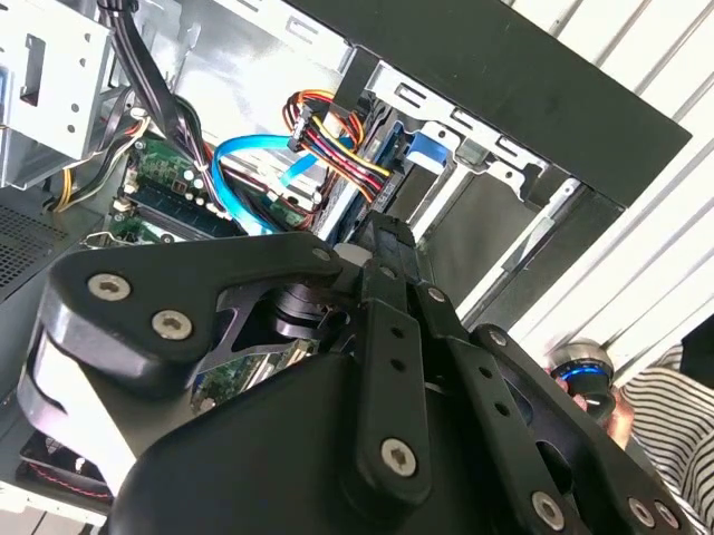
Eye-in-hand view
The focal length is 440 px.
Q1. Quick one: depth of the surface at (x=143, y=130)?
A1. 32.5 centimetres

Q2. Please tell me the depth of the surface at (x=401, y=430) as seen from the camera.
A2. 6.8 centimetres

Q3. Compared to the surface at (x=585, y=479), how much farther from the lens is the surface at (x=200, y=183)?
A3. 26.1 centimetres

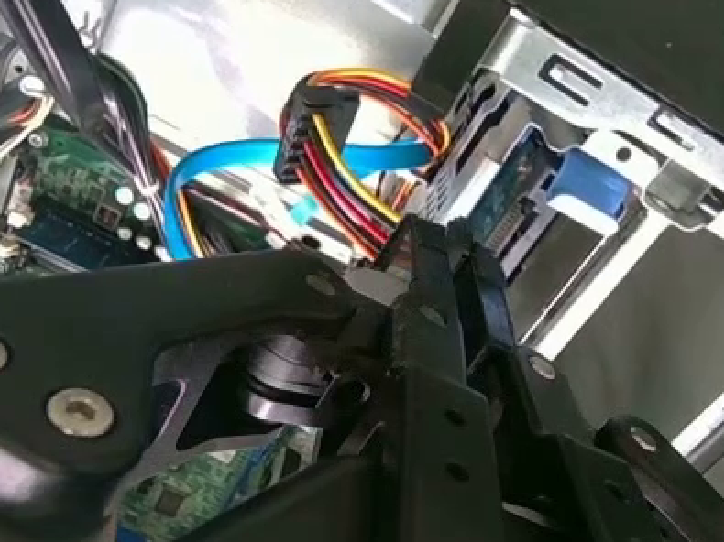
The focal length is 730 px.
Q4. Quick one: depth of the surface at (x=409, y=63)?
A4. 30.7 centimetres

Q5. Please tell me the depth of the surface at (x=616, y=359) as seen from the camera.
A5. 27.1 centimetres

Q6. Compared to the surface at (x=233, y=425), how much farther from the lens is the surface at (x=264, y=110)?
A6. 22.0 centimetres

